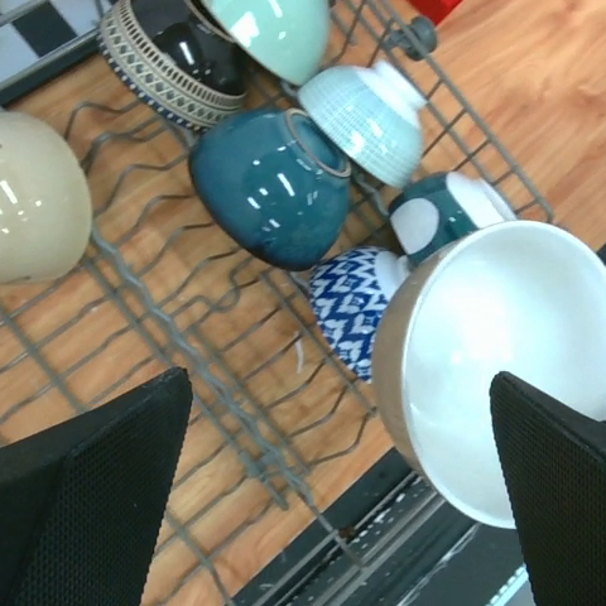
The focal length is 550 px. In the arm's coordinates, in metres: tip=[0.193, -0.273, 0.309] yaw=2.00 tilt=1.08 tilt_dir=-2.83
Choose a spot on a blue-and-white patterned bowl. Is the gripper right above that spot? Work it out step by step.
Blue-and-white patterned bowl: pixel (355, 280)
Where the gripper would land: (259, 400)
Error right in the picture: about 0.054 m
Error up in the picture: about 0.080 m
Picture right, in the arm's axes = (cos(yaw), sin(yaw)) = (cos(2.00), sin(2.00)) = (-0.416, 0.909)
Picture up, in the arm's axes = (-sin(yaw), cos(yaw)) = (-0.909, -0.416)
Move = error right * picture right + error up * picture up = 0.054 * (-0.416, 0.909) + 0.080 * (-0.909, -0.416) = (-0.095, 0.016) m
Target = tip + move = (0.193, -0.273) + (-0.095, 0.016) = (0.098, -0.257) m
Length of the move = sqrt((-0.095)^2 + 0.016^2) = 0.096 m
Lined up (within 0.02 m)? 0.096 >= 0.02, so no
